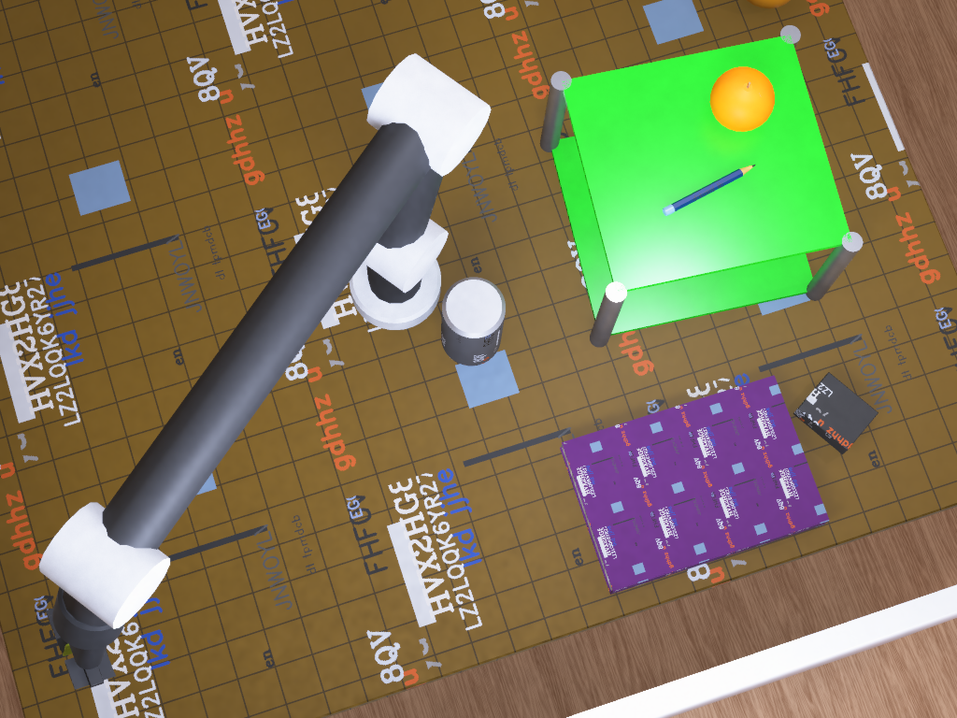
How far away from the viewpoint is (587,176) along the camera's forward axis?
175.6 centimetres

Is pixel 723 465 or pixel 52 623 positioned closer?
pixel 52 623

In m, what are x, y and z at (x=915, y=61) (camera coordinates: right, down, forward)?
(0.750, -0.511, 2.944)

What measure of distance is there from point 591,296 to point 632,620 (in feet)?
3.046

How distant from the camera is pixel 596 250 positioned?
6.272ft

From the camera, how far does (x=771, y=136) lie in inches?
69.81

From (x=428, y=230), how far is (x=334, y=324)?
0.229 meters

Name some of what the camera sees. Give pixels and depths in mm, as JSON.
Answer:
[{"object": "pencil", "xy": [706, 190], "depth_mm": 1747}, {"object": "can", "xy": [472, 321], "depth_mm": 1766}]

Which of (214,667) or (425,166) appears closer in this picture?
(425,166)

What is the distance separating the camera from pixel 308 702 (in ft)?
5.850

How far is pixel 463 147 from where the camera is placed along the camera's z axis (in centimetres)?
155.2

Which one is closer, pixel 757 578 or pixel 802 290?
pixel 802 290

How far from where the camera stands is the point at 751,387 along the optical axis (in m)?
1.855

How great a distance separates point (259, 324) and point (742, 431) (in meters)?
0.596

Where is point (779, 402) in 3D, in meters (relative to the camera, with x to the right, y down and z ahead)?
(0.325, 0.047, 1.852)

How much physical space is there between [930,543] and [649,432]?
1063 millimetres

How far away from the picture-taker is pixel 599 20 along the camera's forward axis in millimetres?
1991

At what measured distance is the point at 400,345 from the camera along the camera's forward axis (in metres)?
1.884
